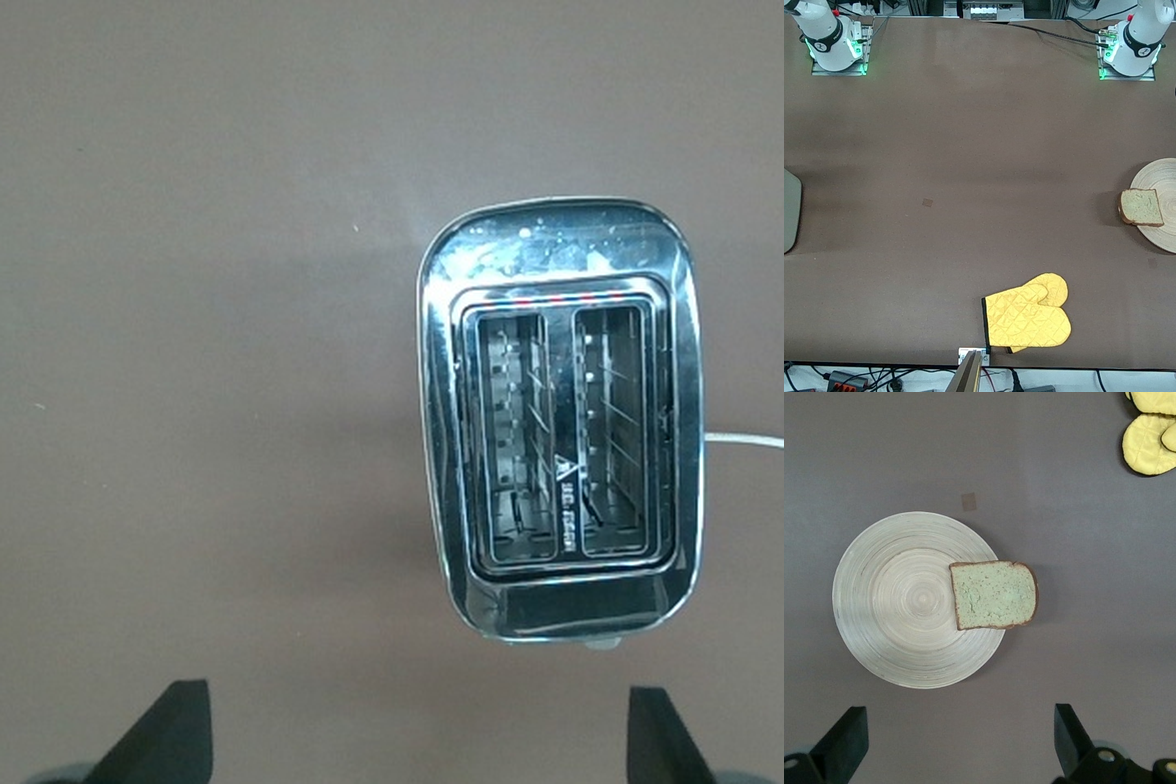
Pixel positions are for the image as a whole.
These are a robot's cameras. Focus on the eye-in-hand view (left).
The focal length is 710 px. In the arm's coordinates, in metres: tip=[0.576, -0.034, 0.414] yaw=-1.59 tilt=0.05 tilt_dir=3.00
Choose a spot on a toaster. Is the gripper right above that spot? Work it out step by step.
Toaster: pixel (562, 423)
Going straight down, the gripper lands at: (451, 480)
Offset right in the image ≈ 0.061 m
Offset up in the image ≈ 0.031 m
Image right, in the arm's axes = (cos(yaw), sin(yaw)) = (cos(-1.59), sin(-1.59)) = (-0.019, -1.000)
Image up, in the arm's axes = (-sin(yaw), cos(yaw)) = (1.000, -0.019)
Move = offset right * image right + offset up * image up = 0.061 * (-0.019, -1.000) + 0.031 * (1.000, -0.019) = (0.030, -0.062) m
Target = tip + move = (0.576, -0.034) + (0.030, -0.062) = (0.606, -0.096) m
Distance to move = sqrt(0.030^2 + (-0.062)^2) = 0.069 m
Lined up (within 0.02 m)? 0.069 >= 0.02, so no
